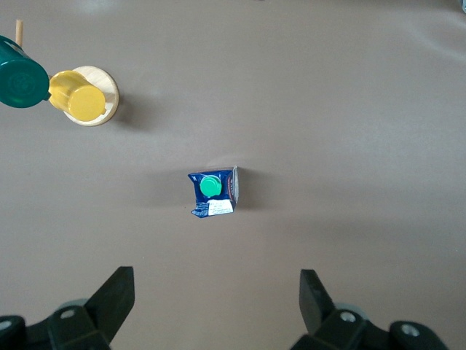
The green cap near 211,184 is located 28.2 centimeters from the end effector's fingertips.
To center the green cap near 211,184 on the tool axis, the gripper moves 2.7 centimeters left and 2.9 centimeters up.
